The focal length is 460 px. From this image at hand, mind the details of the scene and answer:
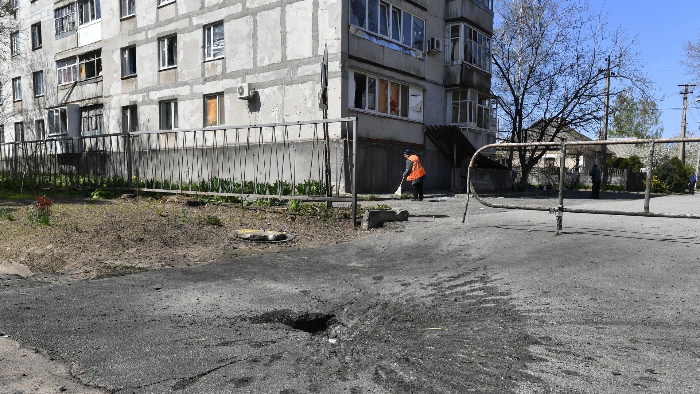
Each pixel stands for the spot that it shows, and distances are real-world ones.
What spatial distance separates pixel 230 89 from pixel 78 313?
16070 mm

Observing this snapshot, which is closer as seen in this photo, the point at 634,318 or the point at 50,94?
the point at 634,318

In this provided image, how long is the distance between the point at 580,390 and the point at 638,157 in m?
53.0

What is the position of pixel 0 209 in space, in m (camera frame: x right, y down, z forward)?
(-6.88, 0.26, 9.06)

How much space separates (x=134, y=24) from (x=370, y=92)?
1289 cm

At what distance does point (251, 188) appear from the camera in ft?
33.7

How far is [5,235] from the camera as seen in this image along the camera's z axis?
282 inches

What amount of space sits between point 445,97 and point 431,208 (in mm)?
11663

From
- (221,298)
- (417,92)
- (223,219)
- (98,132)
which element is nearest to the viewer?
(221,298)

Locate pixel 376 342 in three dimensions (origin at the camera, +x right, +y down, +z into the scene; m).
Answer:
(0.18, 1.02, 3.24)

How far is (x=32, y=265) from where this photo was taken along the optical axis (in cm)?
573

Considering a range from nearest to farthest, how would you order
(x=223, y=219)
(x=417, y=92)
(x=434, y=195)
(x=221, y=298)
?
(x=221, y=298), (x=223, y=219), (x=434, y=195), (x=417, y=92)

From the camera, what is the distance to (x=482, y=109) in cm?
2377

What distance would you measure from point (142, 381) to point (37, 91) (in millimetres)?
32100

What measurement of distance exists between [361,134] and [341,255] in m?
10.8

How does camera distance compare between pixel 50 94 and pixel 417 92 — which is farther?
pixel 50 94

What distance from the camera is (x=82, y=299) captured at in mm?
4043

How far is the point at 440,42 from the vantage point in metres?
20.1

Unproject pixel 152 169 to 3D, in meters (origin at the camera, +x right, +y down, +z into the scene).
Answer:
(-5.08, -0.72, 11.81)

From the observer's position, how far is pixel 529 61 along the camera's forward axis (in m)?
25.2

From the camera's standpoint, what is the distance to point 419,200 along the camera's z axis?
1391 centimetres

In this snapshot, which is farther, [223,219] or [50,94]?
[50,94]

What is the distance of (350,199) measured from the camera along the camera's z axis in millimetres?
8242
